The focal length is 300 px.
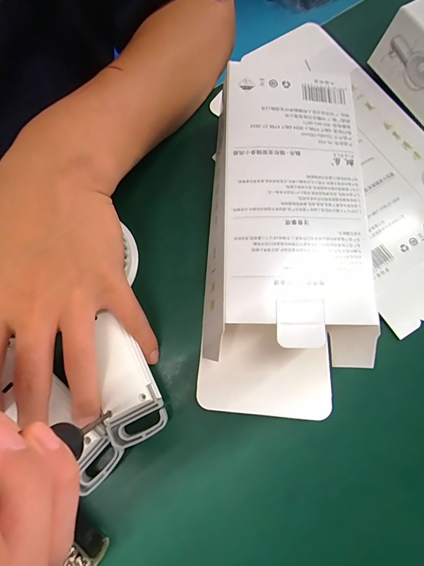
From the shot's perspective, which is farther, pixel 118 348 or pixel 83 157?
pixel 118 348

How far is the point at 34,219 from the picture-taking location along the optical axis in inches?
6.74

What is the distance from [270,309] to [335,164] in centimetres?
10.9

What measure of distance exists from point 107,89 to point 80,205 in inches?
3.21

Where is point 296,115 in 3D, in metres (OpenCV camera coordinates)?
(0.060, -0.118, 0.215)

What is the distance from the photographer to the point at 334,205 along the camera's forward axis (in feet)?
0.668

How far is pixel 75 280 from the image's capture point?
0.180m

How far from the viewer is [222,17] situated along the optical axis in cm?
27.3

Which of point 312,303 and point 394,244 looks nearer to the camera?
point 312,303

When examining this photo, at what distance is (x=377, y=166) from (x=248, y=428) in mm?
251

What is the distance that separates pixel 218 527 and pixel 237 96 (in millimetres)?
305

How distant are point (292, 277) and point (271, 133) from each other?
0.336ft

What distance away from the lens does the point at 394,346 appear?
231 millimetres

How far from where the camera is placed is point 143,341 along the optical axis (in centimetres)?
21.4

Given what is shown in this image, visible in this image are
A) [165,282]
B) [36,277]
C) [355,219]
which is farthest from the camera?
[165,282]

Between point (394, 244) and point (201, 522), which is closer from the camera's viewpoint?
point (201, 522)

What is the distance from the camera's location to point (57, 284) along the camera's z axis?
0.577 feet

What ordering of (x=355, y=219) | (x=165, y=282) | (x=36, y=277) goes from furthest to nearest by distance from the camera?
(x=165, y=282), (x=355, y=219), (x=36, y=277)

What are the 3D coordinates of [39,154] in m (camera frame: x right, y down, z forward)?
(-0.097, -0.072, 0.172)

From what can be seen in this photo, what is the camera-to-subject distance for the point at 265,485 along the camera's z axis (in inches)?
8.48

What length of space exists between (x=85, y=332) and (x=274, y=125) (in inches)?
7.29

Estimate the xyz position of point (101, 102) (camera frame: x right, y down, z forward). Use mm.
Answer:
(-70, -115, 194)

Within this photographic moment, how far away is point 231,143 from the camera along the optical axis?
0.210m
